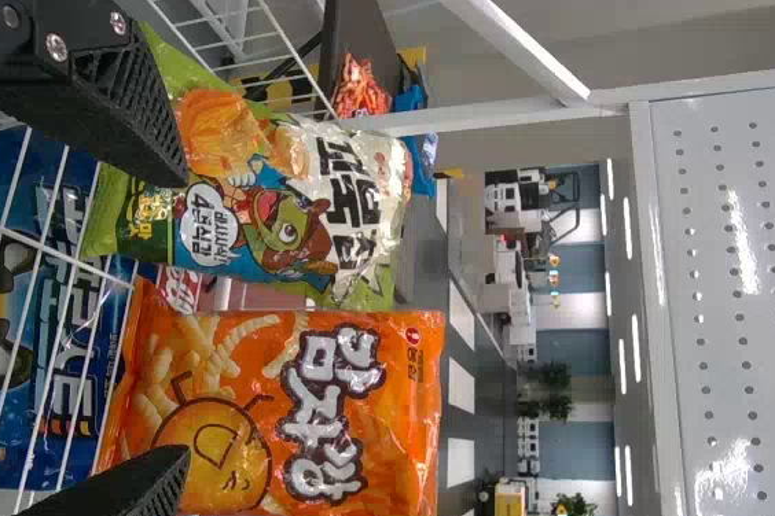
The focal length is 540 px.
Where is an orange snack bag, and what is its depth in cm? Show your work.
Position in the image: (305, 413)
Opposite edges: (117, 391), (437, 426)
Apparent size = sqrt((437 - 117)**2 + (426 - 391)**2) = 322 px
True size ~ 21.7 cm
Depth = focal length * true size / apparent size = 540 * 21.7 / 322 = 36.4 cm
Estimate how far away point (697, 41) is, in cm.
172.9
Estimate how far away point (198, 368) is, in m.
0.349
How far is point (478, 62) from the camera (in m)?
1.940
